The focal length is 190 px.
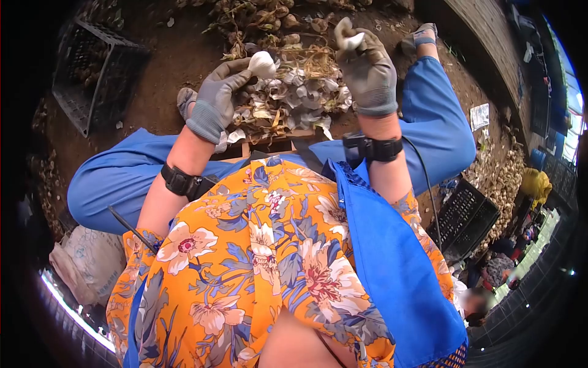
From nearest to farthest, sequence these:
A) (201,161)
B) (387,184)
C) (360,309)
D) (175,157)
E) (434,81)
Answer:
(360,309), (175,157), (201,161), (387,184), (434,81)

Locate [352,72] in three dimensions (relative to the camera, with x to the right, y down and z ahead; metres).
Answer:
(0.076, -0.168, 0.261)

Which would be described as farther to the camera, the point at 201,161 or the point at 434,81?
the point at 434,81

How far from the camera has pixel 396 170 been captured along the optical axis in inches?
11.20

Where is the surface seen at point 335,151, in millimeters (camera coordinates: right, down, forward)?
(61, -54, 369)

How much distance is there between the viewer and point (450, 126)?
309mm

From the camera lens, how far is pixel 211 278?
123 millimetres

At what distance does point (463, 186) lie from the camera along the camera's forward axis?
0.795 metres

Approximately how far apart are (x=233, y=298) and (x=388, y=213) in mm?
157

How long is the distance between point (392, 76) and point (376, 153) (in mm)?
125

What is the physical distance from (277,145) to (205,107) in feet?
1.122

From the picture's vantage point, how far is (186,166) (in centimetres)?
23.8

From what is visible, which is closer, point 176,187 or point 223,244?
point 223,244

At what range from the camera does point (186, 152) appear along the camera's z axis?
0.234 m

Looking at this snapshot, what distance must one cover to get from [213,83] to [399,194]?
1.133ft

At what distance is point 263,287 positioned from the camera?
0.122 m

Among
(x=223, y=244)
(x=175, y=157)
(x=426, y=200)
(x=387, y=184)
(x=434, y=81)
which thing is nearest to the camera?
(x=223, y=244)

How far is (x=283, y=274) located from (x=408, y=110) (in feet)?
1.661

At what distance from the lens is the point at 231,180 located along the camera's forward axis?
22.8 centimetres

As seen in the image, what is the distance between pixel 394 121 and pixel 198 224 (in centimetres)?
29.7

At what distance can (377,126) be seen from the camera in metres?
0.277

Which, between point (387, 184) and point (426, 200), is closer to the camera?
point (387, 184)

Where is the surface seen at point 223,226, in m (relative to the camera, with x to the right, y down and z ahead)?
(-0.069, 0.041, 0.147)
